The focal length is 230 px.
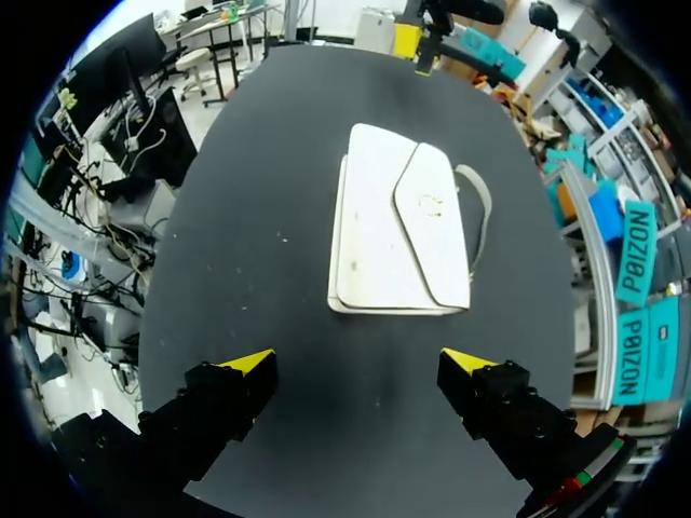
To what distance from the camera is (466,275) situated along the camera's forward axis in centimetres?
20.6

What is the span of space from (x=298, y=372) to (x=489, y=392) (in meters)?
0.180

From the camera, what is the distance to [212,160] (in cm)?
24.4

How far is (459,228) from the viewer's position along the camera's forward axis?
8.60 inches

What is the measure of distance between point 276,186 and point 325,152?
83mm

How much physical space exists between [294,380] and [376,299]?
0.113 m

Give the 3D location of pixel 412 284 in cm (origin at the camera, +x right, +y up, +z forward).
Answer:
(4.7, -1.3, 19.0)

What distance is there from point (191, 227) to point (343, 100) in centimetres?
31.8

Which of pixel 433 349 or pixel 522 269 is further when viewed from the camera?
pixel 522 269

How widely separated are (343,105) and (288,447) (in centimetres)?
48.4

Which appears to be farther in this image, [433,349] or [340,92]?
[340,92]

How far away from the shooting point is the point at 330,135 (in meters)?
0.289

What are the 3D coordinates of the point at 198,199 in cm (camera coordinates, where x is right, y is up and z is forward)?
(-19.8, 8.6, 22.5)

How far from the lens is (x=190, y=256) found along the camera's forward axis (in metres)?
0.205

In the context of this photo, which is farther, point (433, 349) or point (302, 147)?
point (302, 147)

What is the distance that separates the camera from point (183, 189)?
224mm

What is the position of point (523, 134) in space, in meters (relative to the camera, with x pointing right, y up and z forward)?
(1.938, 1.574, 1.808)

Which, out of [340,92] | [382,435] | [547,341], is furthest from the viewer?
[340,92]

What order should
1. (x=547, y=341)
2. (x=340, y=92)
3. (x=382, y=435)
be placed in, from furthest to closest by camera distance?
(x=340, y=92) → (x=547, y=341) → (x=382, y=435)

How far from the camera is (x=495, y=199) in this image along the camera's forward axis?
0.321 meters

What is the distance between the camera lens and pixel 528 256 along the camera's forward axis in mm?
303

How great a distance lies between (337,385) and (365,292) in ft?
0.333

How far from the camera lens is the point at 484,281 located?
26.8 centimetres
